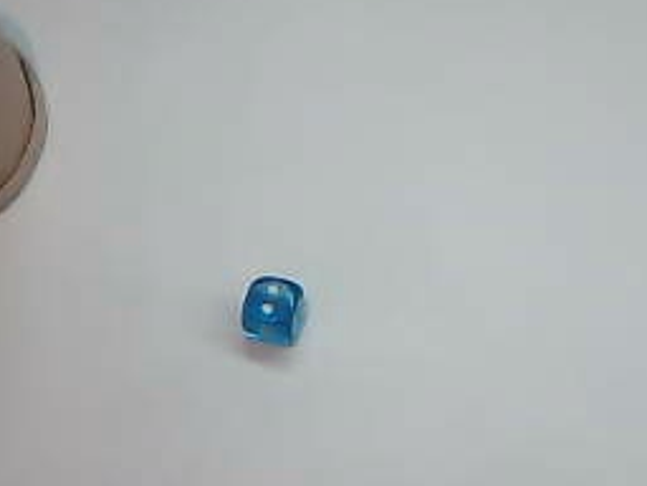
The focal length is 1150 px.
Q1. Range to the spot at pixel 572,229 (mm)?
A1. 276

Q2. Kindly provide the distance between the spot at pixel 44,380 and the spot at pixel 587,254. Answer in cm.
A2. 12.7

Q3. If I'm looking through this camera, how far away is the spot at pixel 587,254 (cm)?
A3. 27.3

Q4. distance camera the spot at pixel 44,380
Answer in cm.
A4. 26.5

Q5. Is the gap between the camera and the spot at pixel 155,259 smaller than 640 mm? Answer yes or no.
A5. yes

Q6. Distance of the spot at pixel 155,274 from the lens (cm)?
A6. 27.6

